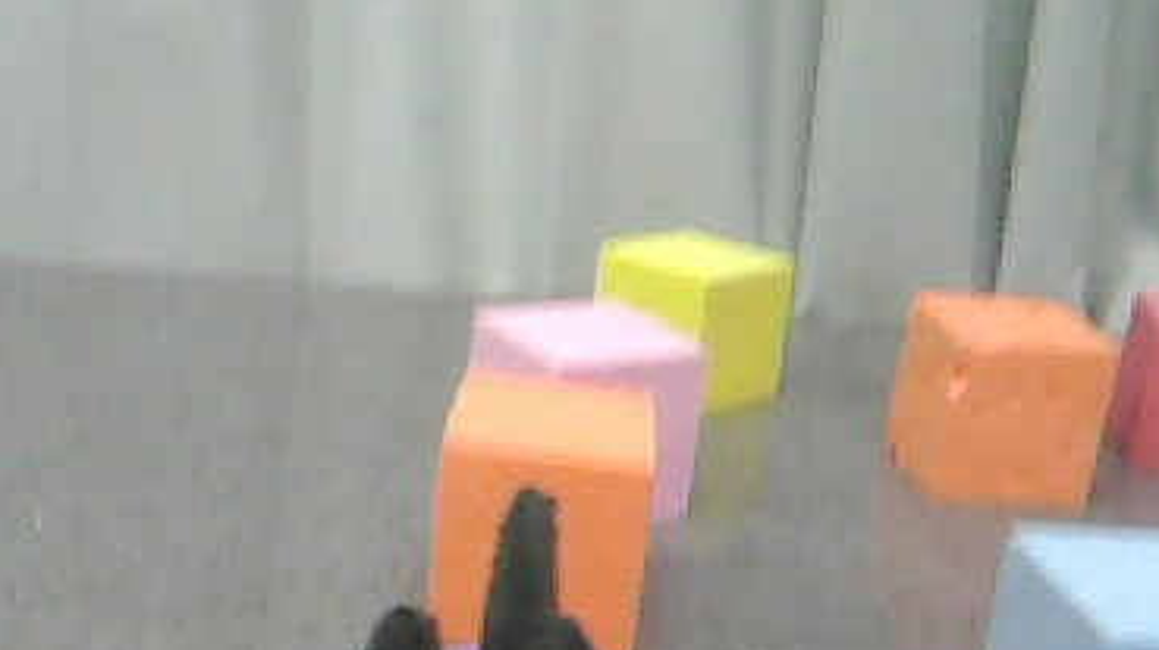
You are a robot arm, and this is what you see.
Prompt: Camera distance of the resting block at pixel (1006, 378)?
Response: It's roughly 56.1 centimeters from the lens.

Prompt: For a two-finger grasp, how wide is the resting block at pixel (1006, 378)?
Response: About 7.8 centimeters, judging by the image.

Prompt: Roughly how far is the top blue block at pixel (1144, 585) from the resting block at pixel (1006, 378) in the actual scene?
Response: The distance is about 19.8 centimeters.

Prompt: What's the depth of the top blue block at pixel (1144, 585) in this frame?
Response: That's 37.1 centimeters.

